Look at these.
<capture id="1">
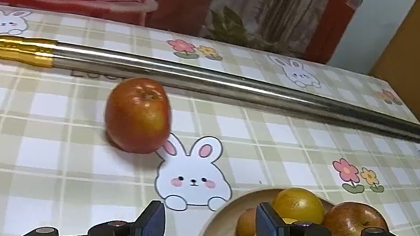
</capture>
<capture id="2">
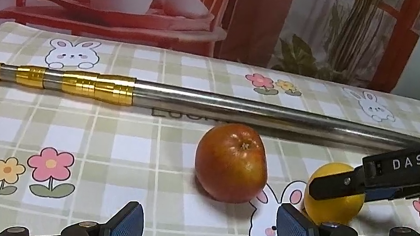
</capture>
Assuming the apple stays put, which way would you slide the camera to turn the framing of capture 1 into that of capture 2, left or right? Left
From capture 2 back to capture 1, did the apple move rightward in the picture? No
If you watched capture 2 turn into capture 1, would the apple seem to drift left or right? Left
